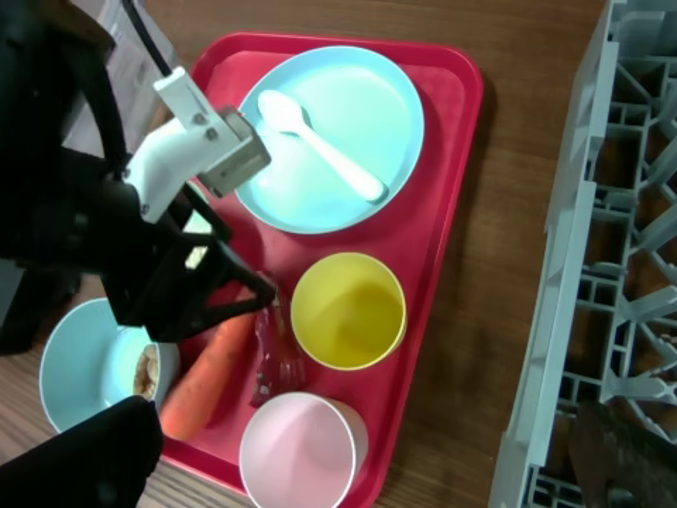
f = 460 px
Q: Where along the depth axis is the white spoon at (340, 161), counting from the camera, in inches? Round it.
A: Estimated at 16 inches.
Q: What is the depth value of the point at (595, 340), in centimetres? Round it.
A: The camera is 32 centimetres from the point at (595, 340).
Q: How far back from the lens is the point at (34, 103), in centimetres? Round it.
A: It's 19 centimetres away.
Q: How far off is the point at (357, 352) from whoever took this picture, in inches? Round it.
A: Around 14 inches.
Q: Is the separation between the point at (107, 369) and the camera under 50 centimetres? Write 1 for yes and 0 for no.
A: 1
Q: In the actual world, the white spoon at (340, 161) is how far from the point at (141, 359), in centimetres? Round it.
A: Approximately 23 centimetres.
